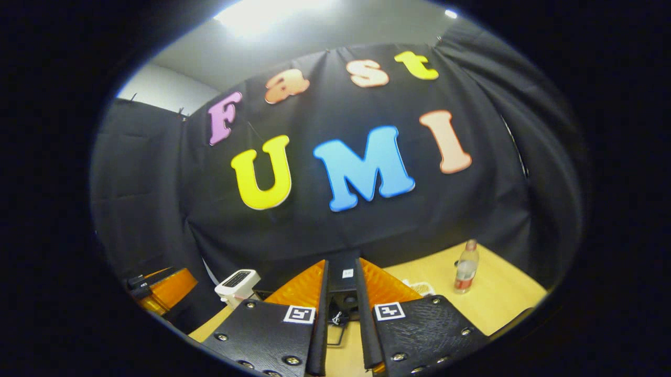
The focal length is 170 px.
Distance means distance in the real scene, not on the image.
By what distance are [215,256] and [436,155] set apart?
3.880 feet

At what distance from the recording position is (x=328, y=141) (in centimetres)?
61.0

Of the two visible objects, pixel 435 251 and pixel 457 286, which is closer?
pixel 457 286

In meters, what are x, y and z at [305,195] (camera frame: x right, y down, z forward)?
(-0.117, 0.014, 0.641)

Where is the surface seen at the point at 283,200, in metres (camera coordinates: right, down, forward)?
(-0.213, 0.036, 0.652)

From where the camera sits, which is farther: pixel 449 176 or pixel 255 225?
pixel 255 225

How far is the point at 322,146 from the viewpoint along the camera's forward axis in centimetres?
61.3

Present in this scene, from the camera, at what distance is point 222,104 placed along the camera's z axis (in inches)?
24.98

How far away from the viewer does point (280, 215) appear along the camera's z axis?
2.181 feet

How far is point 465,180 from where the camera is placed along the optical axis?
54.8 cm

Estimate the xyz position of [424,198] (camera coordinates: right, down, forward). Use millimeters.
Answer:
(337, 27, 583)

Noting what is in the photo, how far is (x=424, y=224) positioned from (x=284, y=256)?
2.029 ft

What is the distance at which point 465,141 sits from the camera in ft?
1.744

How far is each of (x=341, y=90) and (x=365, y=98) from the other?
0.364ft

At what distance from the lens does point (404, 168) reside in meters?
0.583

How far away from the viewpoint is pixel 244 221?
681 mm

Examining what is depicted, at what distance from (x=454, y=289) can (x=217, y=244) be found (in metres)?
1.036

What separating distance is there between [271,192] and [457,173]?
77.1 cm

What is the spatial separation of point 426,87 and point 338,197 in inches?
27.71

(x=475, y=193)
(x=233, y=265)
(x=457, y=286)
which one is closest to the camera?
(x=457, y=286)

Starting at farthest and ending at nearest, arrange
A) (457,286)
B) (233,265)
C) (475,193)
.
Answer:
(233,265) > (475,193) > (457,286)

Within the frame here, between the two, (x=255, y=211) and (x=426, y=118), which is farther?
(x=255, y=211)

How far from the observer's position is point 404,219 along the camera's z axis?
60.2 cm
